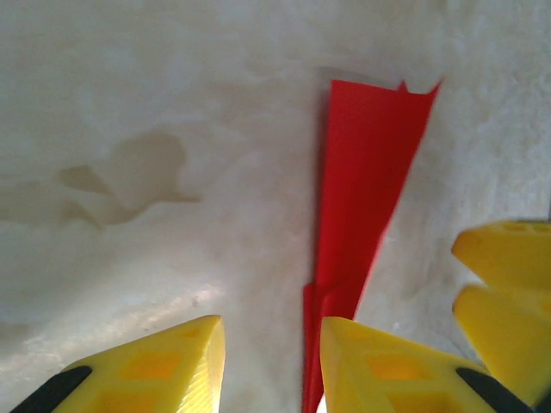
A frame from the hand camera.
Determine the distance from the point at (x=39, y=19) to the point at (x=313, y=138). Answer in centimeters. 10.9 cm
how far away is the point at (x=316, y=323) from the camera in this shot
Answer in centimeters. 17.6 cm
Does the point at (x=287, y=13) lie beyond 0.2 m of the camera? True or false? False
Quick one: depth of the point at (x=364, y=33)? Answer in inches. 6.7 in
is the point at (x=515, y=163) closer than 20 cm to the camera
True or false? False
